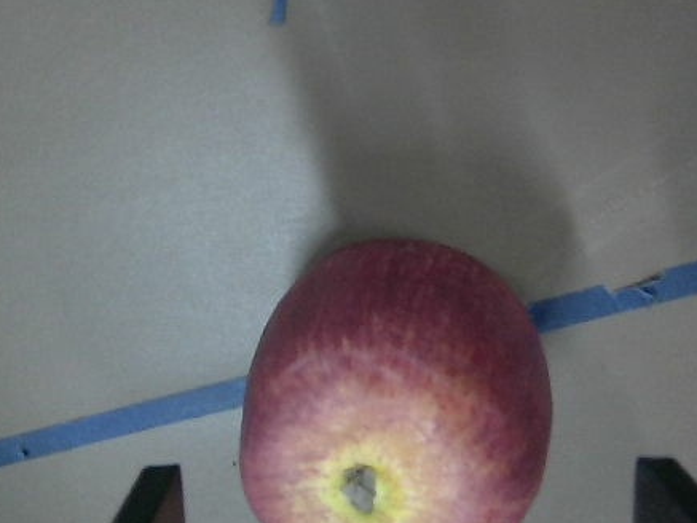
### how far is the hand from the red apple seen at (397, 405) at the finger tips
About 0.019 meters

